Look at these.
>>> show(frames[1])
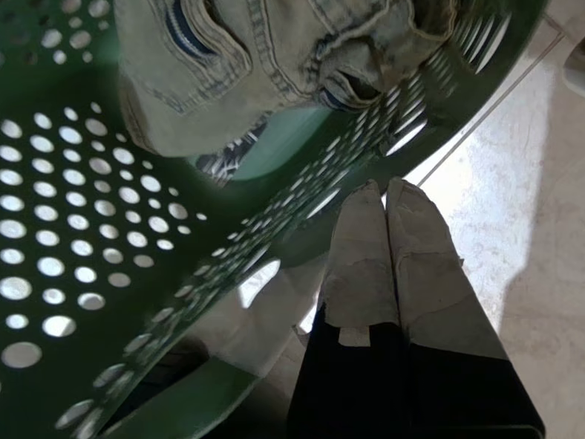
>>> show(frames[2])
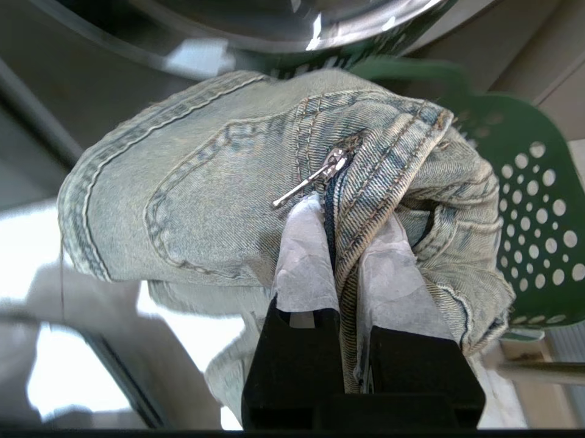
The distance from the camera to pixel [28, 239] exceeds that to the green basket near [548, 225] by 0.20 meters.
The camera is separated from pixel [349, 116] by 0.13 meters.
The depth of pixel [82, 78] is 0.41 meters.
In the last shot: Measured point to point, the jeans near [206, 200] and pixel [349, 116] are 0.06 meters apart.
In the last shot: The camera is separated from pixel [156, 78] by 0.42 meters.
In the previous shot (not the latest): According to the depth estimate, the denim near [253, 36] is 0.30 meters from the camera.
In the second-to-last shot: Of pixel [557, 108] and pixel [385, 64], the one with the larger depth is pixel [557, 108].
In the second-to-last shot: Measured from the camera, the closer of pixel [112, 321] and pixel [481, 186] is pixel [112, 321].
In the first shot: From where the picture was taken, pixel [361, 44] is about 0.28 meters away.
